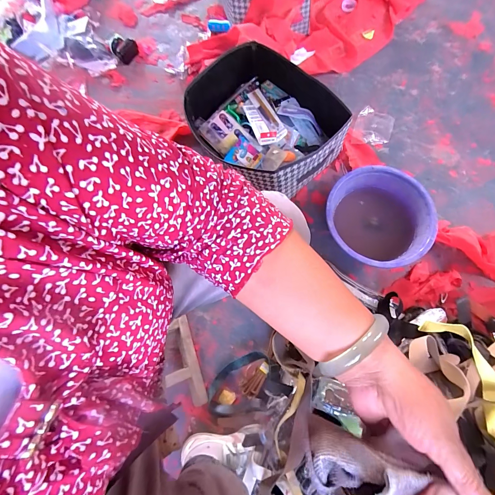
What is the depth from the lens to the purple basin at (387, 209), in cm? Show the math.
Edges: (325, 217), (437, 217)
True size across the view ~ 32.0 cm
Size in the image = 437 - 325 = 112 px
Focal length ~ 280 px
Depth = focal length * true size / size in the image = 280 * 32.0 / 112 = 80.0 cm
